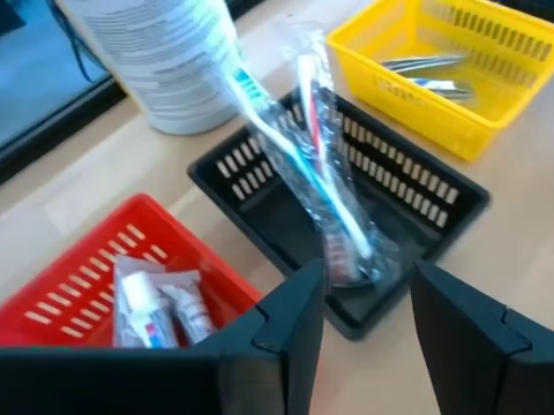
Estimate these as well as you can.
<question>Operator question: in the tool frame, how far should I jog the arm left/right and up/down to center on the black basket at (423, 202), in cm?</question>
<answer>Right: 5.0 cm, then down: 2.4 cm</answer>
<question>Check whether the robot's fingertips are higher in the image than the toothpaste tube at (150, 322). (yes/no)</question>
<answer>Yes</answer>
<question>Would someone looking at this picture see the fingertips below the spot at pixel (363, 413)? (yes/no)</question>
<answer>No</answer>
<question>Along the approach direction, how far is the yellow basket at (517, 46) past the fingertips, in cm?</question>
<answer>Around 22.2 cm</answer>
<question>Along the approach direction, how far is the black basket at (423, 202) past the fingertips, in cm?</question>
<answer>Around 14.0 cm</answer>
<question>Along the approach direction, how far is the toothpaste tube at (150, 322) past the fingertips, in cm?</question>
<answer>Around 7.5 cm</answer>
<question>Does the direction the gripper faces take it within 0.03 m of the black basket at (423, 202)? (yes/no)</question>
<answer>No</answer>
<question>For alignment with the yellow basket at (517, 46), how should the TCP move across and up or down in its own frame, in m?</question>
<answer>Right: 0.135 m, then up: 0.078 m</answer>
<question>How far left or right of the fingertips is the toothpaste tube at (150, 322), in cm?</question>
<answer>Left: 11.1 cm</answer>
